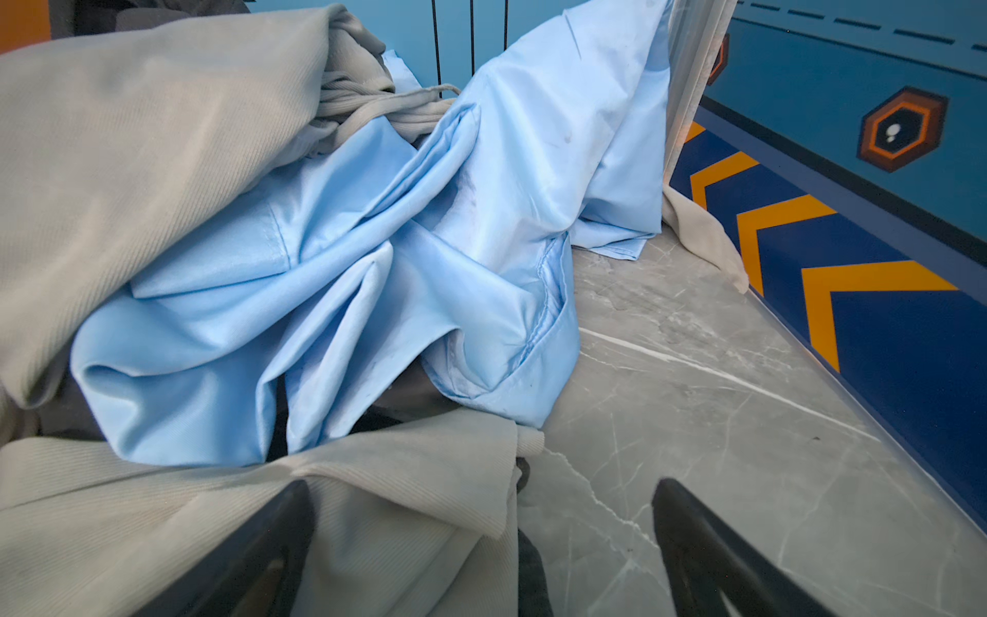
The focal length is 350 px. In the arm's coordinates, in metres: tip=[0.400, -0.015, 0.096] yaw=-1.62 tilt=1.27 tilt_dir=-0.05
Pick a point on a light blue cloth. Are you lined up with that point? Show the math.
Light blue cloth: pixel (388, 251)
Going straight down, the gripper lands at: (482, 568)
Error right in the image ≈ -0.038 m
Error up in the image ≈ 0.089 m
Image right, in the arm's axes = (cos(yaw), sin(yaw)) = (cos(-1.62), sin(-1.62)) = (-0.049, -0.999)
Image up, in the arm's axes = (-sin(yaw), cos(yaw)) = (0.999, -0.049)
Move = error right × image right + error up × image up = -0.038 × (-0.049, -0.999) + 0.089 × (0.999, -0.049) = (0.091, 0.034) m
New position = tip + move = (0.400, -0.015) + (0.091, 0.034) = (0.491, 0.019) m
Distance to move = √(0.091² + 0.034²) = 0.097 m
Lined up (within 0.02 m)? 0.097 ≥ 0.02, so no
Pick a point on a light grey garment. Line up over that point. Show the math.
Light grey garment: pixel (108, 525)
Going straight down, the gripper lands at: (482, 568)
Error right in the image ≈ -0.108 m
Error up in the image ≈ -0.002 m
Image right, in the arm's axes = (cos(yaw), sin(yaw)) = (cos(-1.62), sin(-1.62)) = (-0.049, -0.999)
Image up, in the arm's axes = (-sin(yaw), cos(yaw)) = (0.999, -0.049)
Move = error right × image right + error up × image up = -0.108 × (-0.049, -0.999) + (-0.002) × (0.999, -0.049) = (0.003, 0.108) m
New position = tip + move = (0.400, -0.015) + (0.003, 0.108) = (0.403, 0.093) m
Distance to move = √(0.003² + 0.108²) = 0.108 m
Already lined up (within 0.02 m)? 0.108 ≥ 0.02, so no
